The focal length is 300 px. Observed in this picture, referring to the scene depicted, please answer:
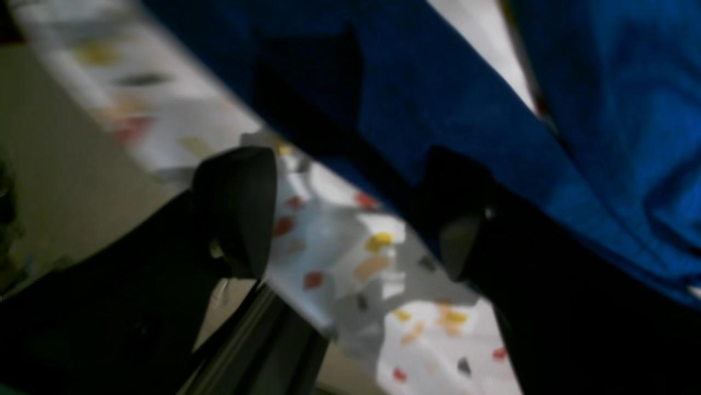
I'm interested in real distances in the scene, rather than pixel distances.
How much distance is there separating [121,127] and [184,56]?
40 mm

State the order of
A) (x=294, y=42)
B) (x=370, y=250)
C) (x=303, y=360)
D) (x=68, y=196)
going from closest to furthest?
(x=294, y=42)
(x=370, y=250)
(x=303, y=360)
(x=68, y=196)

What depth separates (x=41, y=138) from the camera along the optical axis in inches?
44.01

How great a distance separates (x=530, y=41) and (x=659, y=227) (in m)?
0.08

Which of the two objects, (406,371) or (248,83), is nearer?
(248,83)

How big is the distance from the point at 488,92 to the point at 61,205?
1.69 meters

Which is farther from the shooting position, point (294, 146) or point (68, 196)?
point (68, 196)

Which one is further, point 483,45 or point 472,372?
point 472,372

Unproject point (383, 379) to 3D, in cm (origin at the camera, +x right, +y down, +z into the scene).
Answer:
(1.5, 8.4, 13.9)

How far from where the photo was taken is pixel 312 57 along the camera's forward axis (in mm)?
106

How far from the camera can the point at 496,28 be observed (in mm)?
93

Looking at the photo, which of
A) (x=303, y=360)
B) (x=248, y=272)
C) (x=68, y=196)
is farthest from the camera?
(x=68, y=196)

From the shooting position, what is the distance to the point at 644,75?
0.292 feet

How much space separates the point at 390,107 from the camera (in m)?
0.11

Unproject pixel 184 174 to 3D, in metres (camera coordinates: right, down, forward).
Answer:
(-0.070, -0.010, 0.125)

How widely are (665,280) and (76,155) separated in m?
1.53

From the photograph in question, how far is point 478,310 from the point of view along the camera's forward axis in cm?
13.1

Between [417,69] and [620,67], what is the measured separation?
0.197 feet

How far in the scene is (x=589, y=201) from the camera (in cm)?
10.4

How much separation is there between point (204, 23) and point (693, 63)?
0.16 meters

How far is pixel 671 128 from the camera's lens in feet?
0.30

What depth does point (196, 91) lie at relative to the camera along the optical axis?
4.67 inches

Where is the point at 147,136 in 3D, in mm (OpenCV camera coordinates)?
(-84, -25, 123)
